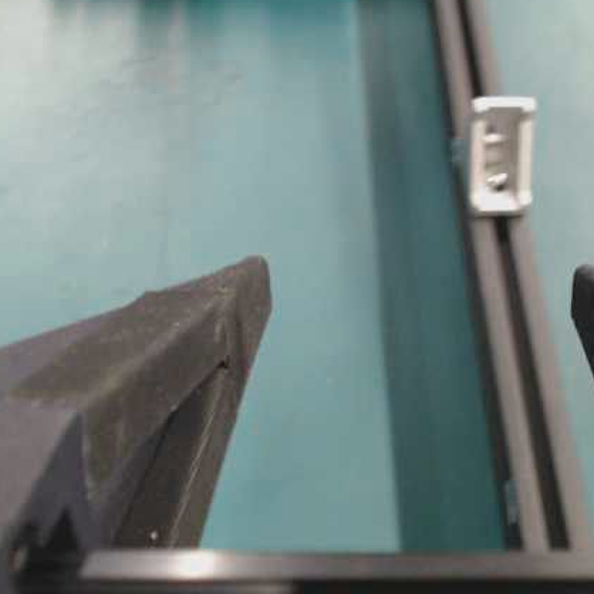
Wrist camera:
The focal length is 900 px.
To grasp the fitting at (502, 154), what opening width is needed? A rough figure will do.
about 2 cm
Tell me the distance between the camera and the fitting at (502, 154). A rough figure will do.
about 31 cm
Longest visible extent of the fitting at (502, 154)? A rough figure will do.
about 4 cm
